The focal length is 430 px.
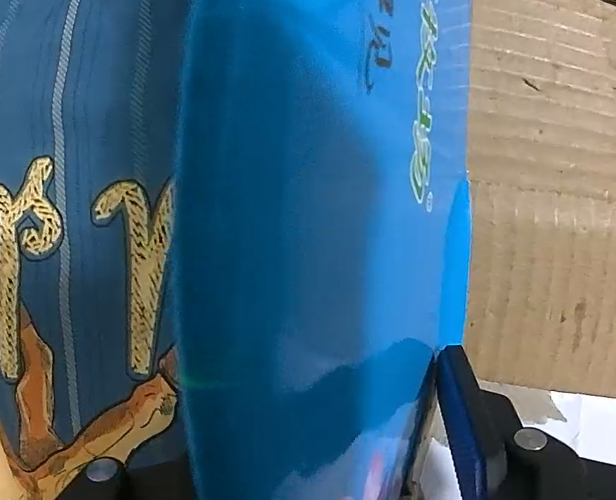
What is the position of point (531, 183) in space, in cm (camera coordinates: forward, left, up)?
(19.4, -11.2, 3.4)

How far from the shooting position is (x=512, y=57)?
0.619 ft

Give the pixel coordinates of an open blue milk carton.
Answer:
(303, 187)

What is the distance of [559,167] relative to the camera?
192mm

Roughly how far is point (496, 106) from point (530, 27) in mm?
53

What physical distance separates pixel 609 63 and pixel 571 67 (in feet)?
0.092

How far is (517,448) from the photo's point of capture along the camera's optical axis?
0.230 ft

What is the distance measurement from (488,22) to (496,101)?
44mm

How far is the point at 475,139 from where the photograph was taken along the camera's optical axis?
7.66 inches

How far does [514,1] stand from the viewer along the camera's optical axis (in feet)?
0.604

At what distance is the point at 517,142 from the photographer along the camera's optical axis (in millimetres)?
193

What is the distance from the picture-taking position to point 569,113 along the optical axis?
189 millimetres

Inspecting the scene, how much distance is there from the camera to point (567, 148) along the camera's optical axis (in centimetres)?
19.1

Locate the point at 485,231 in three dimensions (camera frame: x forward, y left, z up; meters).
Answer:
(0.197, -0.086, 0.009)

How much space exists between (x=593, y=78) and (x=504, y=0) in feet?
0.214
